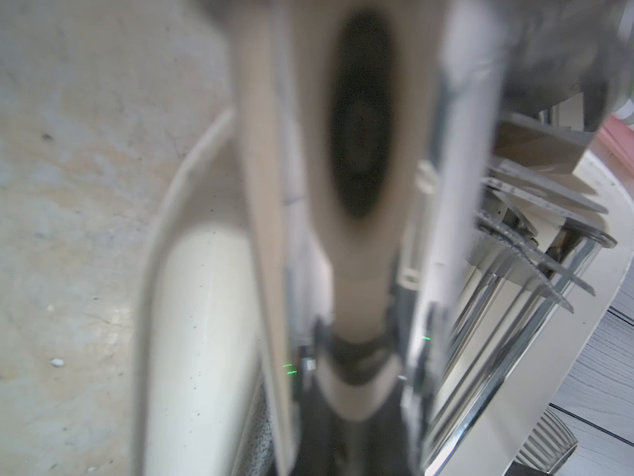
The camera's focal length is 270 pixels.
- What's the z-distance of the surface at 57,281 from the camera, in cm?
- 10.3 cm
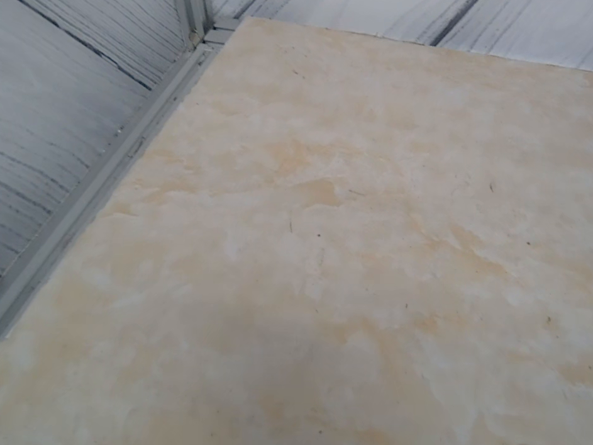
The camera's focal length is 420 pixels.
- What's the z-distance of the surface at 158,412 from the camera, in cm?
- 22.5 cm
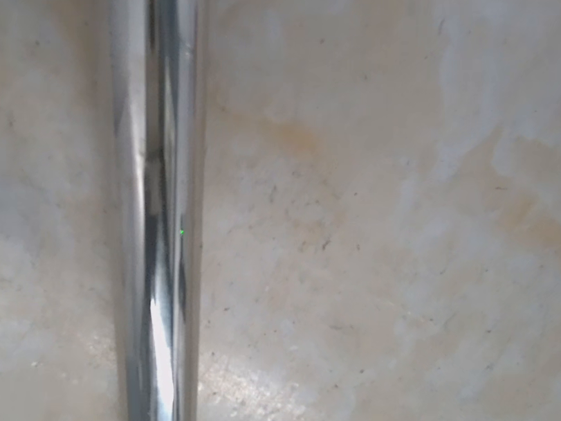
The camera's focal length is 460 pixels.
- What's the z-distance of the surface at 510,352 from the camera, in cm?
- 18.9 cm
